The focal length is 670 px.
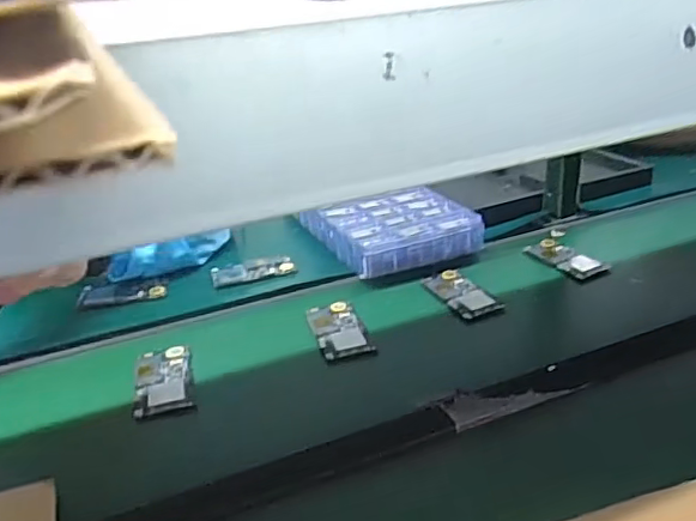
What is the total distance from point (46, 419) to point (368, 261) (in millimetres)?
463

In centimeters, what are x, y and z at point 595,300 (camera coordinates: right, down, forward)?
(38.4, 6.1, 103.1)

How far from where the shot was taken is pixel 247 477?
2.151ft

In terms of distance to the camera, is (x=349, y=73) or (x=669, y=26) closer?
(x=349, y=73)

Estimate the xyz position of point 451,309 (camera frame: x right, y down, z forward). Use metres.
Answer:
(0.141, 0.067, 0.914)

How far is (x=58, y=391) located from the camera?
2.631 feet

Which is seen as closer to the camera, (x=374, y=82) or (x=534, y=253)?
(x=374, y=82)

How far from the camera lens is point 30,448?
28.43 inches

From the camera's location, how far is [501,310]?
2.991ft

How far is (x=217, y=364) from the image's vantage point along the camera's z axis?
82.0 centimetres

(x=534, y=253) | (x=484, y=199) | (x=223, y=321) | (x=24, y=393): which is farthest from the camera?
(x=484, y=199)

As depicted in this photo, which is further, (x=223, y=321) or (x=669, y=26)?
(x=223, y=321)

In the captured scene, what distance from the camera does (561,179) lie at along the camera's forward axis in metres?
1.13

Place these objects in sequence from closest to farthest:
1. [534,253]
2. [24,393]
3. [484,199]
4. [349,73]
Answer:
[349,73], [24,393], [534,253], [484,199]

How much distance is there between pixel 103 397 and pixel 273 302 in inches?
10.23

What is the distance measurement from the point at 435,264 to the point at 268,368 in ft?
1.10

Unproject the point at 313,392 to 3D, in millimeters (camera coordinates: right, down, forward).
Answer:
(-40, 154, 782)

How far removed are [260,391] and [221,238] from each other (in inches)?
15.54

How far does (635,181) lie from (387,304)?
0.69 meters

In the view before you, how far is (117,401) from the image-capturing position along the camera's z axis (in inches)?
30.77

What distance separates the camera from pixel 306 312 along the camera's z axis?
922 mm

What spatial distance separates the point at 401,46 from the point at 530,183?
1133 millimetres

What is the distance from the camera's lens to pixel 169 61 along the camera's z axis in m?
0.15
